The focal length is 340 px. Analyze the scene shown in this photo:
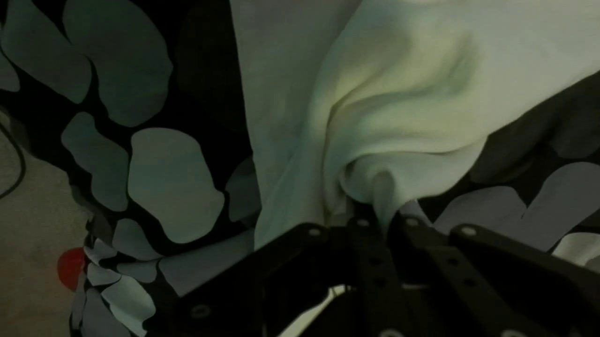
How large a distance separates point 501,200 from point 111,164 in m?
0.295

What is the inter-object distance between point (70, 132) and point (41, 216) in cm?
85.9

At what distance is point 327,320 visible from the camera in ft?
0.275

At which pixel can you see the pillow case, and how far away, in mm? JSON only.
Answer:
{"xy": [412, 117], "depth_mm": 140}

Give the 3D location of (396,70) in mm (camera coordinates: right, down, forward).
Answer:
(38, -40, 140)

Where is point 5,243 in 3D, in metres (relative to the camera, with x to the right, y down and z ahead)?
(-0.804, 0.200, 0.934)

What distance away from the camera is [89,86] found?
23.8cm

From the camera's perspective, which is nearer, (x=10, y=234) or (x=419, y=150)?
(x=419, y=150)

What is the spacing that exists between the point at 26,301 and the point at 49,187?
0.412 meters

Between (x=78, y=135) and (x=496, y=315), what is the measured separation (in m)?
0.288

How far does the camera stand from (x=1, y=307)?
3.346ft

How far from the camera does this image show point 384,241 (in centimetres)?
11.5

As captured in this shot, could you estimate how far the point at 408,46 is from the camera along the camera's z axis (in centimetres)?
13.5

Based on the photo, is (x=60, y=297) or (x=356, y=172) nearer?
(x=356, y=172)

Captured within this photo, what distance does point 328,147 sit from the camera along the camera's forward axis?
150 millimetres

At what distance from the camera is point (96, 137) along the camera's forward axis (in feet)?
0.824

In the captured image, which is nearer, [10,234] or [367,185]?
[367,185]

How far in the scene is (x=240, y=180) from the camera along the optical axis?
0.690 ft
